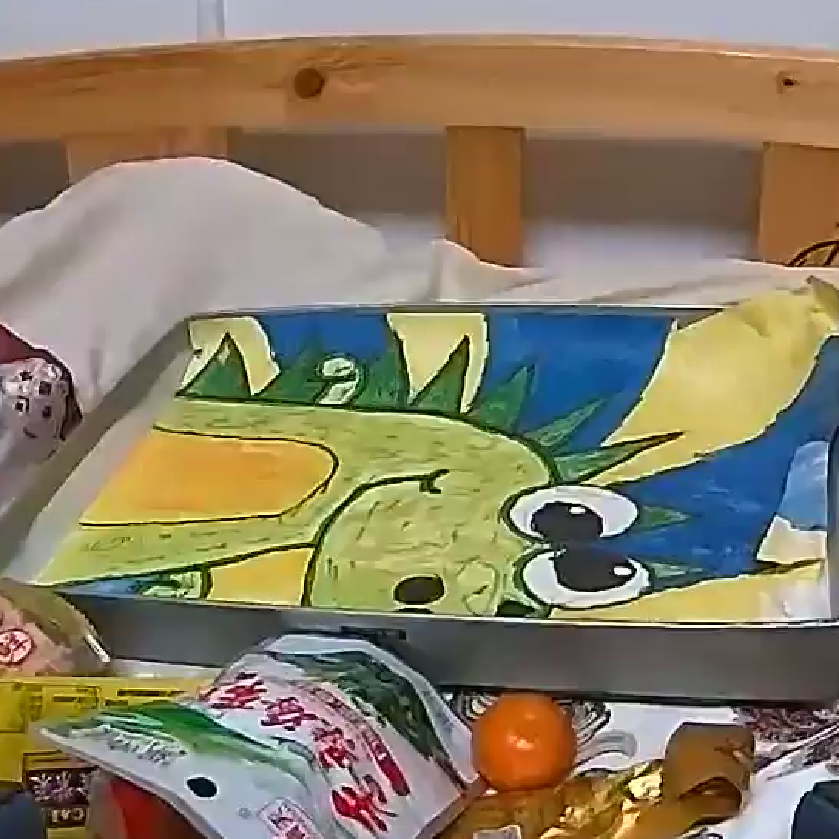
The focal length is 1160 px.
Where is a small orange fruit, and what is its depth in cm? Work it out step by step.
Pixel: (523, 736)
Edges: (474, 743), (577, 743)
Apparent size = 577 - 474 = 103 px
True size ≈ 3.3 cm
Distance = focal length × true size / apparent size = 1160 × 3.3 / 103 = 37.2 cm
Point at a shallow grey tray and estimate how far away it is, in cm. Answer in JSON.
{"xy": [485, 659], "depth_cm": 40.6}
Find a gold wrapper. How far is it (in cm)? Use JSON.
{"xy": [593, 810], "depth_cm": 33.1}
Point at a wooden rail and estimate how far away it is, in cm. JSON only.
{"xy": [562, 85], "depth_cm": 63.6}
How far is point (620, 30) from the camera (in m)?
0.675
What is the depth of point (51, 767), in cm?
31.7
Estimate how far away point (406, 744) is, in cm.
34.4
